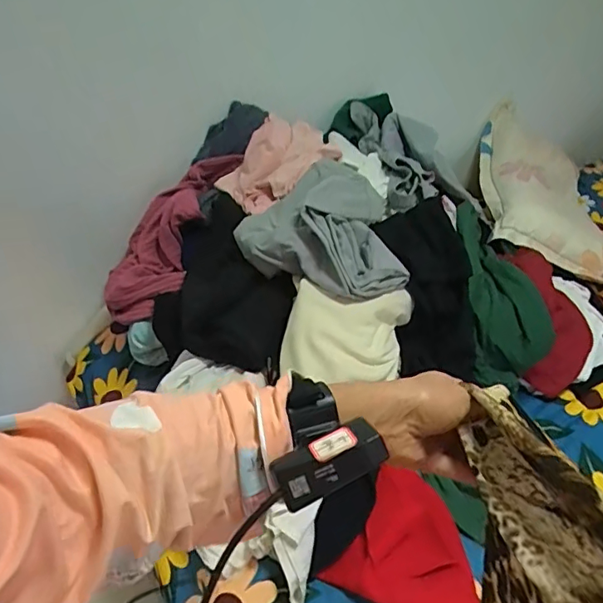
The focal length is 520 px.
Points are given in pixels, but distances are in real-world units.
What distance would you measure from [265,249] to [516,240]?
752 millimetres

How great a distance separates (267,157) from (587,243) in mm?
936

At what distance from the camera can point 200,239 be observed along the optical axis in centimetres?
111.7

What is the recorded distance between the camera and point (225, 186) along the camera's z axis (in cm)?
118.9

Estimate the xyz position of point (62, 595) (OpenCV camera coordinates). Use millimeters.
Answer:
(-134, 165, 290)

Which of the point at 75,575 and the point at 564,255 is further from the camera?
the point at 564,255

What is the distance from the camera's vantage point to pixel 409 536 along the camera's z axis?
0.819 m

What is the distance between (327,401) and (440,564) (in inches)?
23.69

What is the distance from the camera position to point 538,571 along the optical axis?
31.5cm

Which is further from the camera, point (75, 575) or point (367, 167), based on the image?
point (367, 167)

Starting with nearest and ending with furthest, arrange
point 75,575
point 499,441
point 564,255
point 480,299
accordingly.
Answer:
point 75,575, point 499,441, point 480,299, point 564,255

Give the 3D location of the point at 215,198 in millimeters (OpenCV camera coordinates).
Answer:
(-182, -218, 1096)

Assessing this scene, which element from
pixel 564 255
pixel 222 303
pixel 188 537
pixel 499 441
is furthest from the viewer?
pixel 564 255

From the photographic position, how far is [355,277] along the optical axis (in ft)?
2.892

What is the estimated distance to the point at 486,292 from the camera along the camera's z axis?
1009 mm

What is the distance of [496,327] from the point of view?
998mm

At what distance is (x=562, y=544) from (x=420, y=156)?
1.070 metres

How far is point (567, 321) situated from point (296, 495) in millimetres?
971

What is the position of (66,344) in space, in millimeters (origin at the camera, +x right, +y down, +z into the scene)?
(-622, 113, 1370)

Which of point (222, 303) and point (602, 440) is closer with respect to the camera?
point (222, 303)

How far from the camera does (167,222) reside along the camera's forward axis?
1144 millimetres

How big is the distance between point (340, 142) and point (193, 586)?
91.5 centimetres

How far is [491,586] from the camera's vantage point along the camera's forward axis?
0.483 meters
